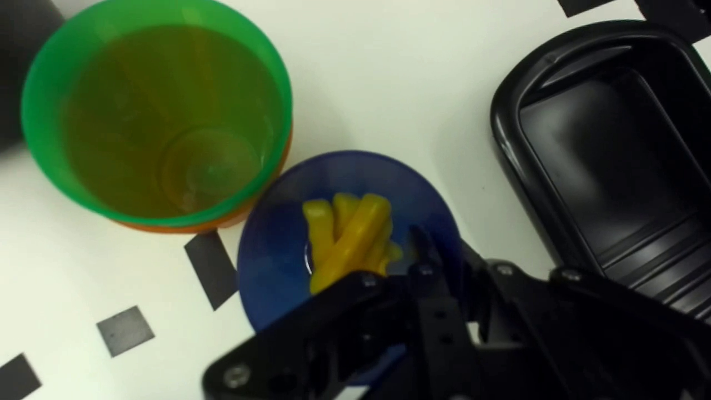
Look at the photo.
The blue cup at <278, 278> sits 15.8 cm from the camera.
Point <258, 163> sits 20.6 cm from the camera.
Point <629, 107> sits 25.8 cm from the camera.
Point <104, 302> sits 19.5 cm from the camera.
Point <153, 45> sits 14.7 cm from the camera.
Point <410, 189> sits 16.4 cm from the camera.
